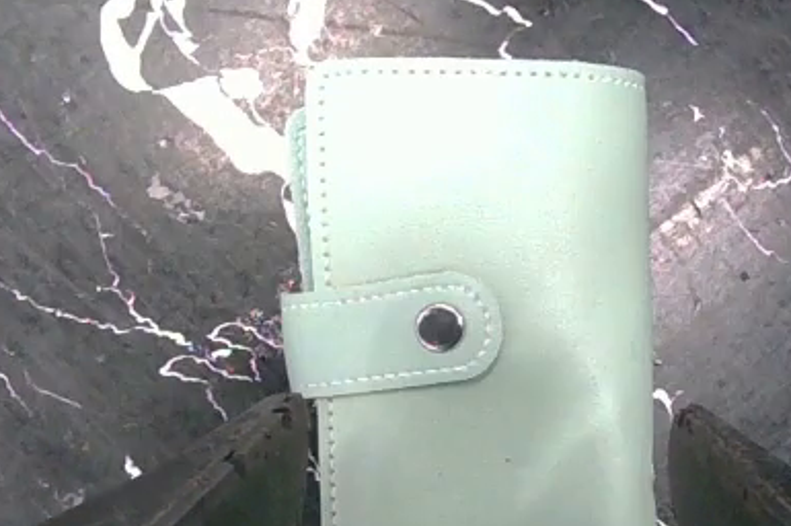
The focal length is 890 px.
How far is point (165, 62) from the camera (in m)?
0.188
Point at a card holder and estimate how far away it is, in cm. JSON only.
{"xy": [467, 313], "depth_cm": 18.0}
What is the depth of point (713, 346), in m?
0.214
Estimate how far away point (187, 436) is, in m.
0.199
